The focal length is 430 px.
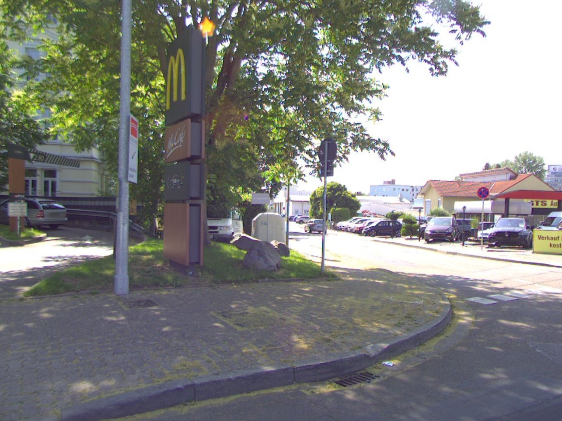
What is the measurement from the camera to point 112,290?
662 cm

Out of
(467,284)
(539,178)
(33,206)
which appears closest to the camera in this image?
(467,284)

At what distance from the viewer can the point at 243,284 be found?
7798 millimetres

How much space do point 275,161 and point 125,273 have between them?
7.63m

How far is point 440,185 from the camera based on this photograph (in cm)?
5960

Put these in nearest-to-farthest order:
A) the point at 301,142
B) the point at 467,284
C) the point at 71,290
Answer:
1. the point at 71,290
2. the point at 467,284
3. the point at 301,142

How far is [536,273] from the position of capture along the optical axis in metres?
12.1

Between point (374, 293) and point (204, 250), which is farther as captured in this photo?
point (204, 250)

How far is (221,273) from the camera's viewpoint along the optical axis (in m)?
8.16

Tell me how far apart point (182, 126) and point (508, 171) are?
62050 millimetres

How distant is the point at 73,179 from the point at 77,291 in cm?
2376

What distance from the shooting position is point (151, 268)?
26.0 ft

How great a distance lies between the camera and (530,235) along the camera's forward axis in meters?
20.8

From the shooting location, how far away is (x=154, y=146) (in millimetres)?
17966

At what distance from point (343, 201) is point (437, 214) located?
1207 cm

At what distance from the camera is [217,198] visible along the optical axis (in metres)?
18.7

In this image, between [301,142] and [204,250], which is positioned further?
[301,142]

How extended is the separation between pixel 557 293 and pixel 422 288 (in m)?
3.02

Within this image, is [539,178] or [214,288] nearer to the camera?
[214,288]

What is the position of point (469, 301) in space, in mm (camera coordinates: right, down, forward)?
(3401, 1590, 7831)

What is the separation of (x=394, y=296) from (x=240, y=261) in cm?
338

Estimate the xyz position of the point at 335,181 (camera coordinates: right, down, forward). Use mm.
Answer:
(7526, -3921, 59731)

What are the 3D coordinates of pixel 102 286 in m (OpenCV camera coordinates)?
(-2.83, 1.16, 6.76)
